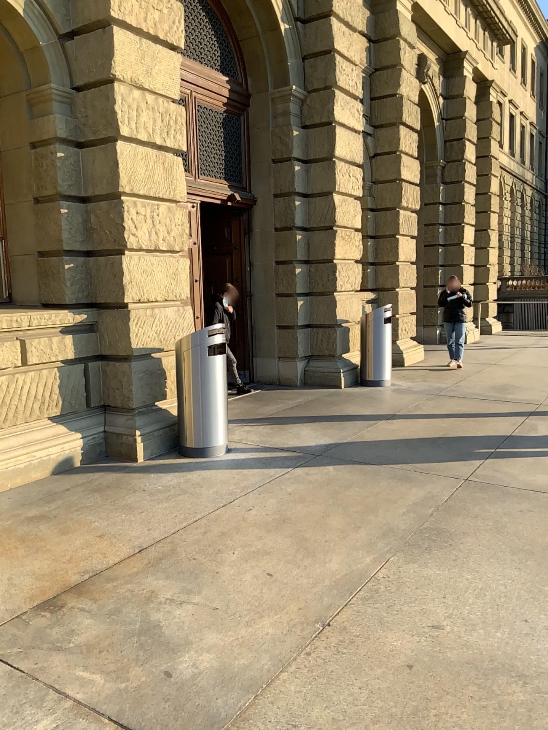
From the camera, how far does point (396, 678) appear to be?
255 centimetres

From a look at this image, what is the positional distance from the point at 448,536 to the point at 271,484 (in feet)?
5.06

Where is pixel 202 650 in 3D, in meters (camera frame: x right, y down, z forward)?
(-0.32, 1.34, 2.76)

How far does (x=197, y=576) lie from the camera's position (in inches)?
135

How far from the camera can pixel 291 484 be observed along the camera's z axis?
492cm

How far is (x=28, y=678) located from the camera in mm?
2598

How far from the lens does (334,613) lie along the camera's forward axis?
3037 mm

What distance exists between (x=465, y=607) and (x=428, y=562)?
50 centimetres

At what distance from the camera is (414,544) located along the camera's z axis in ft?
12.4

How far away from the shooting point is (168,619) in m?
3.02

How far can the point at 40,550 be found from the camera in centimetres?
371

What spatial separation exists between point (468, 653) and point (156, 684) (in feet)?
4.48

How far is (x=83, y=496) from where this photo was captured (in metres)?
4.65

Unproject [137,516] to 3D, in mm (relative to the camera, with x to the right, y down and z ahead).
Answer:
(-962, 1128, 4289)

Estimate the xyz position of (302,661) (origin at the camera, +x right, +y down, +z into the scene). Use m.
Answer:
(0.13, 1.34, 2.67)
